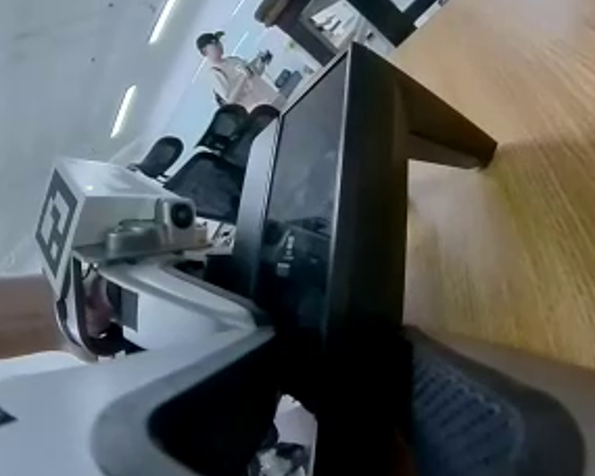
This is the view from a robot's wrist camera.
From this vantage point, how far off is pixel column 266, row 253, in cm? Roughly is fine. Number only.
13
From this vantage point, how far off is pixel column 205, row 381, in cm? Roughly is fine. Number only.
7
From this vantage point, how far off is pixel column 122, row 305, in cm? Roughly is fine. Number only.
15
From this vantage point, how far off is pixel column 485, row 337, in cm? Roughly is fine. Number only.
11
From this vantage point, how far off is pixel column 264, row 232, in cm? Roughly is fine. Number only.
14
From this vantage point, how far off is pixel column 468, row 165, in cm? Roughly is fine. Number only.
15
